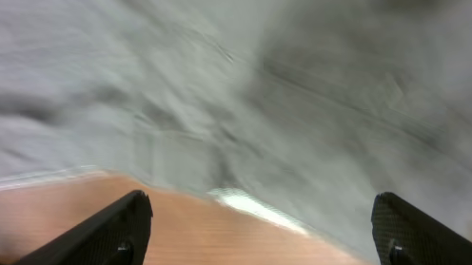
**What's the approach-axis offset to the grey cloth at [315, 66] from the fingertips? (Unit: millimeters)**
87

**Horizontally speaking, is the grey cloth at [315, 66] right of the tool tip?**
Yep.

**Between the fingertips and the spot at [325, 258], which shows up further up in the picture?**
The fingertips.

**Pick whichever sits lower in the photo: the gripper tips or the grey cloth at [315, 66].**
The gripper tips.

